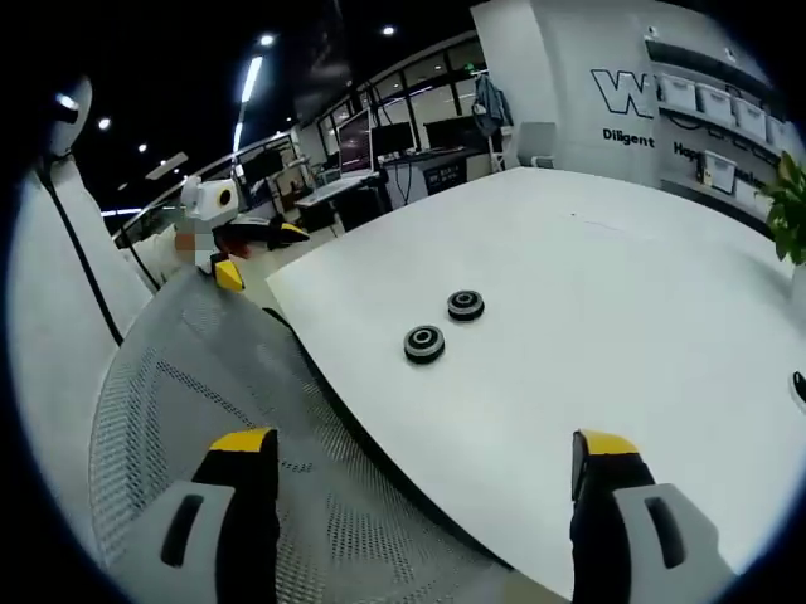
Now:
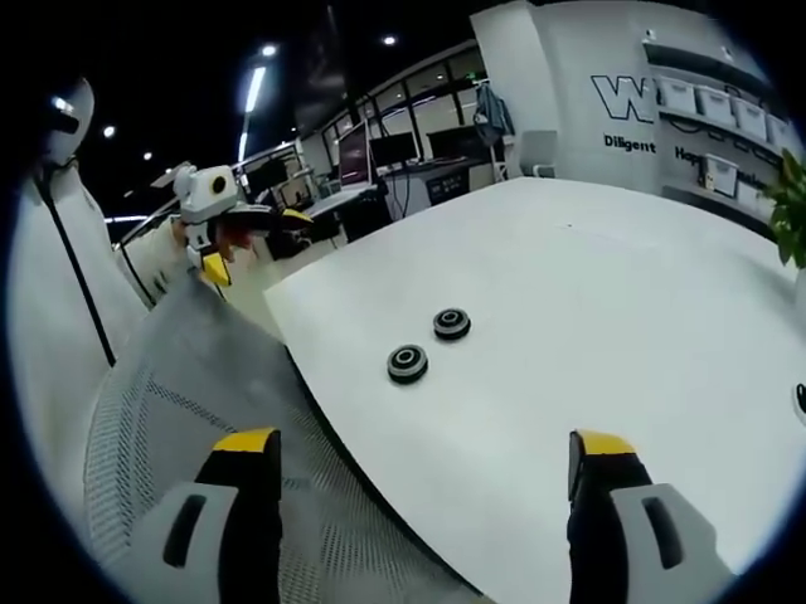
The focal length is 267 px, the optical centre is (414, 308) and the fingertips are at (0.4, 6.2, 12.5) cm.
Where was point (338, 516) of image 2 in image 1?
[347, 499]
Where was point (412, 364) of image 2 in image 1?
[429, 344]
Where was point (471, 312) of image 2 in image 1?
[484, 295]
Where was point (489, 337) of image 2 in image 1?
[500, 321]
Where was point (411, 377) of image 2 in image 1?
[428, 357]
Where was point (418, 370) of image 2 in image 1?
[435, 351]
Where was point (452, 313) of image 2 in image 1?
[466, 295]
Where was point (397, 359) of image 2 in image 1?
[414, 338]
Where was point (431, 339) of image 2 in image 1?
[445, 319]
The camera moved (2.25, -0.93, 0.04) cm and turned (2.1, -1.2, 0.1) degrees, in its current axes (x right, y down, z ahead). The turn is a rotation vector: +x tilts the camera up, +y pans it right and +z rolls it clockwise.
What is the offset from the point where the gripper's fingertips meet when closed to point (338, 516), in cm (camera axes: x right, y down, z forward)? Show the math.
Same point in image 1: (347, 499)
Lens distortion: too large to triangulate
Depth by eye: about 15.5 cm
Right of the camera: about -6.0 cm
Down from the camera: about 16.2 cm
Offset = (right, down, depth) - fingertips = (-6.0, 16.2, 15.5) - (0.4, 6.2, 12.5) = (-6.4, 10.0, 3.0) cm
Between the fingers? no
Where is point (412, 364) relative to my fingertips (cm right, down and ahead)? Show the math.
Same point in image 1: (429, 344)
Lens distortion: small
Without the rotation = (429, 344) rotated by (-2.1, 1.2, -0.1) degrees = (435, 354)
Shift in x = 435 - 412 = 23 px
Pixels from centre = 435 - 414 = 21 px
Depth = (focal length * move right - pixels from centre * move ahead) / shift = (267 * 2.25 - 21 * 0.04) / 23 = (600.75 - 0.84) / 23 = 599.91 / 23 = 26.1 cm
Right of the camera = (x - centre x) * depth / focal length = (412 - 414) * 26.1 / 267 = -0.2 cm
Down from the camera = (y - centre y) * depth / focal length = (364 - 308) * 26.1 / 267 = 5.5 cm
Offset = (right, down, depth) - fingertips = (-0.2, 5.5, 26.1) - (0.4, 6.2, 12.5) = (-0.6, -0.7, 13.6) cm
Between the fingers? no
